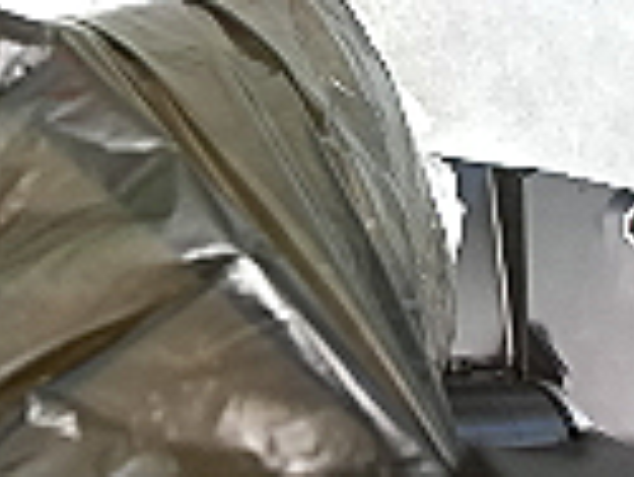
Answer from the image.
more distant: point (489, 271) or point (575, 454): point (489, 271)
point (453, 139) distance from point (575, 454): 83.7cm
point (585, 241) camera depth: 57.4cm
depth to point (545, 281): 55.1cm
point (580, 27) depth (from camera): 97.2cm
